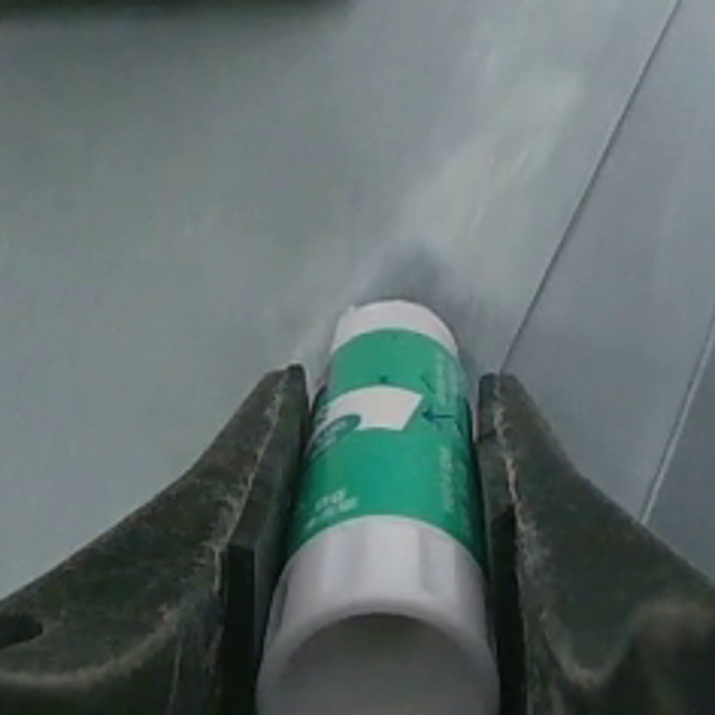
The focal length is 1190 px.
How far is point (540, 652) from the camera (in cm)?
7.6
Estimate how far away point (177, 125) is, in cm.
16.7
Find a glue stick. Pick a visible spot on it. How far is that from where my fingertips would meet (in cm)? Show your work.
Where the fingertips would meet: pixel (408, 401), depth ≈ 14.9 cm
Glue stick: pixel (380, 674), depth ≈ 9.9 cm
Ahead = object depth - fingertip depth = 9.9 - 14.9 = -5.0 cm
Right of the fingertips ≈ 0.0 cm
Down from the fingertips ≈ 1.6 cm
Distance = √(ahead² + right² + down²) = √((-5.0)² + 0.0² + 1.6²) = 5.2 cm
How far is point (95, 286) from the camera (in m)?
0.171
